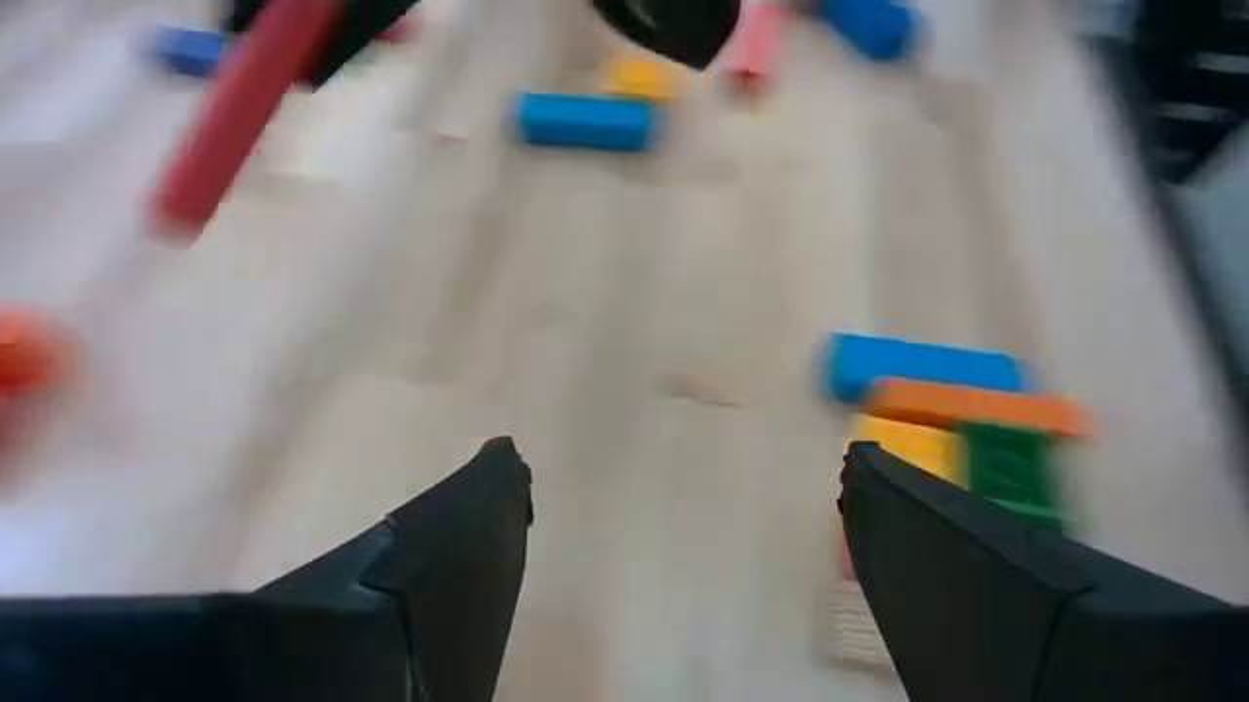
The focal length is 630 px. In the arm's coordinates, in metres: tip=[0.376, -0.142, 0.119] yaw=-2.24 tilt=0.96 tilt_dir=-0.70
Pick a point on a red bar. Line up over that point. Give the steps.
Red bar: pixel (266, 65)
Spot straight below the gripper: (646, 628)
Error right in the picture ≈ -0.092 m
Error up in the picture ≈ 0.088 m
Picture right, in the arm's axes = (cos(yaw), sin(yaw)) = (cos(-2.24), sin(-2.24)) = (-0.620, -0.784)
Picture up, in the arm's axes = (-sin(yaw), cos(yaw)) = (0.784, -0.620)
Move = error right × picture right + error up × picture up = -0.092 × (-0.620, -0.784) + 0.088 × (0.784, -0.620) = (0.126, 0.018) m
Goal = tip + move = (0.376, -0.142) + (0.126, 0.018) = (0.502, -0.124) m
Length of the move = √(0.126² + 0.018²) = 0.127 m
Lined up before the move (within 0.02 m)? 0.127 ≥ 0.02, so no
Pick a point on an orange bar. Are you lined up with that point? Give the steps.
Orange bar: pixel (939, 406)
Spot straight below the gripper: (646, 628)
Error right in the picture ≈ 0.108 m
Error up in the picture ≈ 0.071 m
Picture right, in the arm's axes = (cos(yaw), sin(yaw)) = (cos(-2.24), sin(-2.24)) = (-0.620, -0.784)
Picture up, in the arm's axes = (-sin(yaw), cos(yaw)) = (0.784, -0.620)
Move = error right × picture right + error up × picture up = 0.108 × (-0.620, -0.784) + 0.071 × (0.784, -0.620) = (-0.011, -0.129) m
Goal = tip + move = (0.376, -0.142) + (-0.011, -0.129) = (0.365, -0.271) m
Length of the move = √((-0.011)² + (-0.129)²) = 0.129 m
Lined up (within 0.02 m)? 0.129 ≥ 0.02, so no
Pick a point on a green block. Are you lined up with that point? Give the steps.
Green block: pixel (1007, 449)
Spot straight below the gripper: (646, 628)
Error right in the picture ≈ 0.129 m
Error up in the picture ≈ 0.054 m
Picture right, in the arm's axes = (cos(yaw), sin(yaw)) = (cos(-2.24), sin(-2.24)) = (-0.620, -0.784)
Picture up, in the arm's axes = (-sin(yaw), cos(yaw)) = (0.784, -0.620)
Move = error right × picture right + error up × picture up = 0.129 × (-0.620, -0.784) + 0.054 × (0.784, -0.620) = (-0.038, -0.135) m
Goal = tip + move = (0.376, -0.142) + (-0.038, -0.135) = (0.338, -0.277) m
Length of the move = √((-0.038)² + (-0.135)²) = 0.140 m
Lined up (within 0.02 m)? 0.140 ≥ 0.02, so no
